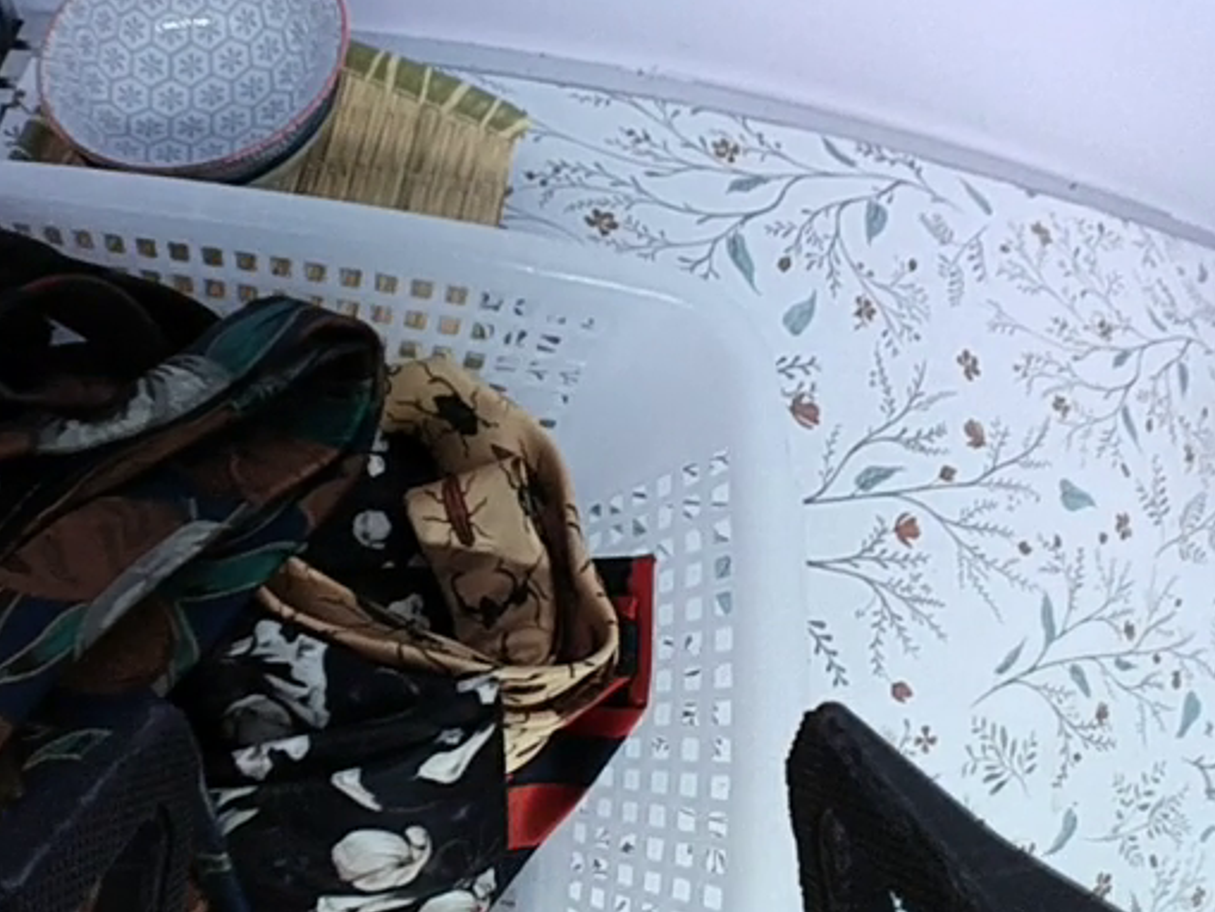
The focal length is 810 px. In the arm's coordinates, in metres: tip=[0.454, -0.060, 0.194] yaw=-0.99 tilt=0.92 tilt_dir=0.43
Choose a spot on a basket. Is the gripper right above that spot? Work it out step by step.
Basket: pixel (650, 376)
Spot straight below the gripper: (433, 741)
Gap right in the picture: about 0.071 m
Gap up in the picture: about 0.106 m
Picture right, in the arm's axes = (cos(yaw), sin(yaw)) = (cos(-0.99), sin(-0.99)) = (0.549, -0.836)
Picture up, in the arm's axes = (-sin(yaw), cos(yaw)) = (0.836, 0.549)
Move = gap right * picture right + gap up * picture up = 0.071 * (0.549, -0.836) + 0.106 * (0.836, 0.549) = (0.128, -0.001) m
New position = tip + move = (0.454, -0.060) + (0.128, -0.001) = (0.582, -0.061) m
Distance to move = sqrt(0.128^2 + (-0.001)^2) = 0.128 m
Lined up (within 0.02 m)? 0.128 >= 0.02, so no
